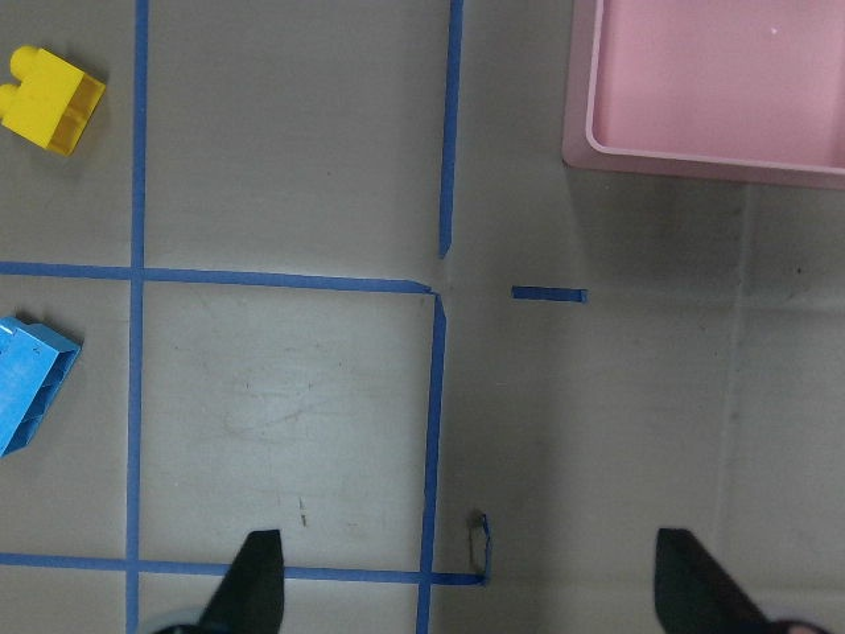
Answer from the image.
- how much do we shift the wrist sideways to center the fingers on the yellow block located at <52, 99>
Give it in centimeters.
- 28.3 cm left
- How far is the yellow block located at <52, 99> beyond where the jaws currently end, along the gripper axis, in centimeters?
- 29.8 cm
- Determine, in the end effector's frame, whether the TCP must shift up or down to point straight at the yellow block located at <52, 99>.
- up
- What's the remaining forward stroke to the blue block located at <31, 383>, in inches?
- 11.3 in
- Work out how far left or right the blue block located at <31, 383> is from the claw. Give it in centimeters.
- 30.7 cm left
